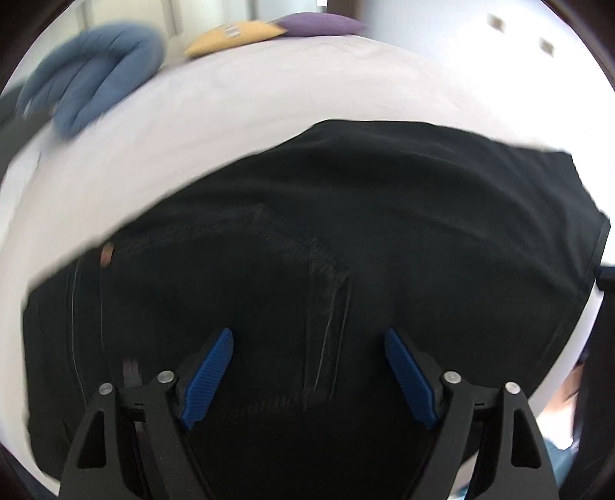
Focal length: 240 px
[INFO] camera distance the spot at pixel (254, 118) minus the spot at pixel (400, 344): 13.1 centimeters
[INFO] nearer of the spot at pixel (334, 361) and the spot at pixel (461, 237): The spot at pixel (334, 361)
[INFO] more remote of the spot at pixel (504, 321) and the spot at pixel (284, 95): The spot at pixel (284, 95)
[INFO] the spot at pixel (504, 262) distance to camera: 12.5 centimeters
